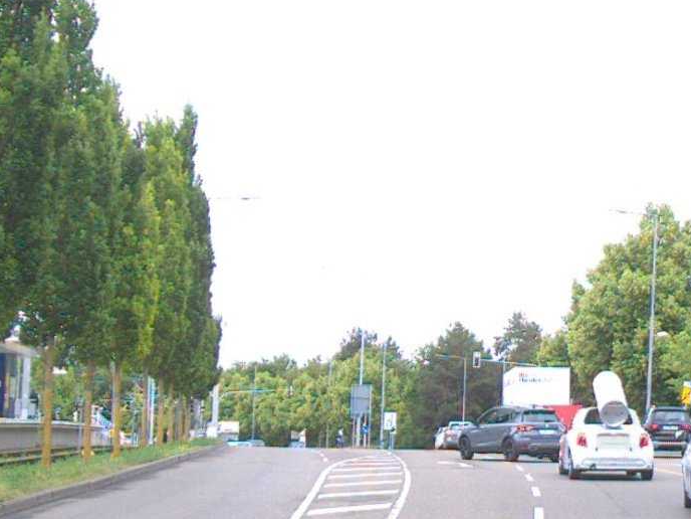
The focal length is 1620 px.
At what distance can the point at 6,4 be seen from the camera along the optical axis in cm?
2527

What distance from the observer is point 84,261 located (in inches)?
1210

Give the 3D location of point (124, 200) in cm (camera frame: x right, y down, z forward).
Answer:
(-415, -104, 3147)

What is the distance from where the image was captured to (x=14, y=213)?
2534 centimetres

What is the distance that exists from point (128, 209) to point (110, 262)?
5.48 meters

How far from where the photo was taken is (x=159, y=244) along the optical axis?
42217 millimetres

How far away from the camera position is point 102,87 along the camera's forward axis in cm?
3152

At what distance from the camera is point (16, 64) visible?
24842 mm

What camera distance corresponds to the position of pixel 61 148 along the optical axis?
2584cm

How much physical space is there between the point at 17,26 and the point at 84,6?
17.4 ft

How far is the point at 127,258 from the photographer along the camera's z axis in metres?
36.3

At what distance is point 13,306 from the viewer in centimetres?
2555

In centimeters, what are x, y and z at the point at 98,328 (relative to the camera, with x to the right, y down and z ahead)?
(-458, 125, 3104)

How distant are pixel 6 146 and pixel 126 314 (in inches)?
424

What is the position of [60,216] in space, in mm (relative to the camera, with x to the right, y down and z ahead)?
(-4375, -616, 25931)
